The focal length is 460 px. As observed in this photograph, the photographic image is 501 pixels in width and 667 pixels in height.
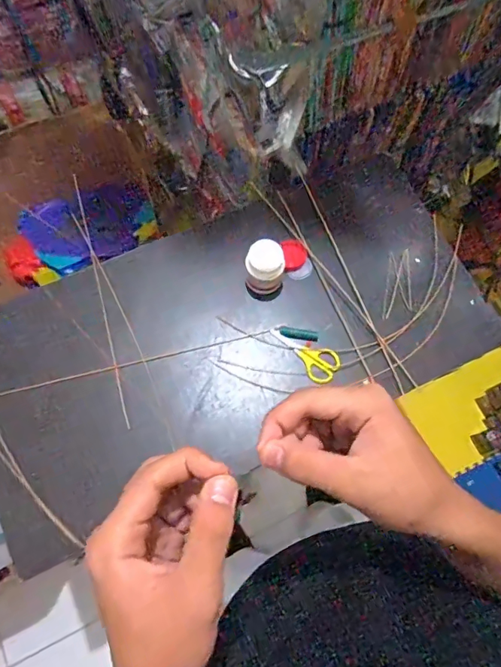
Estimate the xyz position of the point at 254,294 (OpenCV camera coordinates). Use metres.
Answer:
(0.007, -0.063, 0.737)

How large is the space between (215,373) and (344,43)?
1.915 feet

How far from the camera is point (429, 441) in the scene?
1.500m

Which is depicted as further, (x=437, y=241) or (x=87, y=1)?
(x=87, y=1)

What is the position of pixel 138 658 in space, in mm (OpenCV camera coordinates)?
(-57, 167, 235)

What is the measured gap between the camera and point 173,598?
24.4 cm

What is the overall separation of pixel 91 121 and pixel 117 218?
1.328 feet

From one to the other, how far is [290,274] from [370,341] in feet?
0.544

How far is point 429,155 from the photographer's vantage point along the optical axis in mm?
1197

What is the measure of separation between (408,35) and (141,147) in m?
0.941

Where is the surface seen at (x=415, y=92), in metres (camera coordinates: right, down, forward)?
(0.339, -0.495, 0.941)

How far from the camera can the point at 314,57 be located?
0.755 meters

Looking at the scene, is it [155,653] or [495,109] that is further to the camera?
[495,109]

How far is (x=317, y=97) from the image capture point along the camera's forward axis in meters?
0.824

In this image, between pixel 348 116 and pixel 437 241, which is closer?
pixel 437 241

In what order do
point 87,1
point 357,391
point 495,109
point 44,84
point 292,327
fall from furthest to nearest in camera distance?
1. point 44,84
2. point 87,1
3. point 495,109
4. point 292,327
5. point 357,391

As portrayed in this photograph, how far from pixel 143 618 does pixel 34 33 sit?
5.335ft

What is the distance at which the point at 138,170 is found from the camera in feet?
5.035

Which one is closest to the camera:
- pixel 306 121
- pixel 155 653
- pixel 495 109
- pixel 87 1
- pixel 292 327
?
pixel 155 653

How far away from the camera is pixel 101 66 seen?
4.672 ft

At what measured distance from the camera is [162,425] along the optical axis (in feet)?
2.205

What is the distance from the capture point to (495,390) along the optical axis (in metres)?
1.330

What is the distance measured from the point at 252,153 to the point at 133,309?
40.7cm
